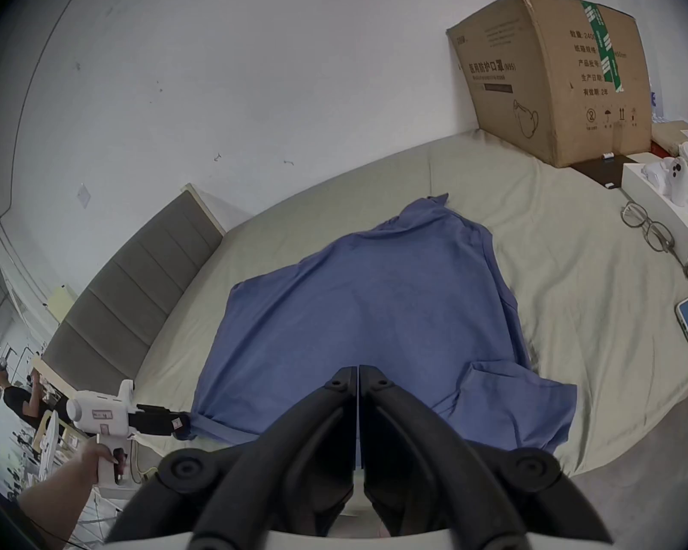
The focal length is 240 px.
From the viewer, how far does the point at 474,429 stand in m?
0.20

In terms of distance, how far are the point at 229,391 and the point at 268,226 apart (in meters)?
0.76

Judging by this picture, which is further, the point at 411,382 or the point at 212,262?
the point at 212,262

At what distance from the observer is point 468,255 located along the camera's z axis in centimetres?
39.1

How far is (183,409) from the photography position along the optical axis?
426 mm

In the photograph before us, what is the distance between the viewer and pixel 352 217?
2.314 feet

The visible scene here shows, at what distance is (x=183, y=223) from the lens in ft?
3.53

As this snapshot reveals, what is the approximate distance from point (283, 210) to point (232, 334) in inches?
27.99

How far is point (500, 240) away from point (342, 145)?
901 millimetres

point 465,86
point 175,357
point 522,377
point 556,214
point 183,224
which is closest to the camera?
point 522,377

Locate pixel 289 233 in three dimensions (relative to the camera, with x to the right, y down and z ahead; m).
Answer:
(-0.191, -0.144, 0.835)

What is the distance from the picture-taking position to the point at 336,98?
892mm

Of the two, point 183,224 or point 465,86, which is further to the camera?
point 183,224

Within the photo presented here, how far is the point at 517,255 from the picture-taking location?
347 millimetres

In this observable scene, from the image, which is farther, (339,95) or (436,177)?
(339,95)

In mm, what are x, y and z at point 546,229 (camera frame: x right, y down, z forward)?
(381, -85, 348)

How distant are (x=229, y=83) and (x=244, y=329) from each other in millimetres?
1106

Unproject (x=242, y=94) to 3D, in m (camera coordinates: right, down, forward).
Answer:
(-0.487, -0.838, 0.871)

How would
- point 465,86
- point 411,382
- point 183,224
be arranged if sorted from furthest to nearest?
1. point 183,224
2. point 465,86
3. point 411,382

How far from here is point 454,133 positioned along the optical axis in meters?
0.94

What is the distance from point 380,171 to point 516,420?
930mm

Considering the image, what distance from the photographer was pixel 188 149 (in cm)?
104.6

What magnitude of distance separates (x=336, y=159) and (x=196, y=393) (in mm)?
1084
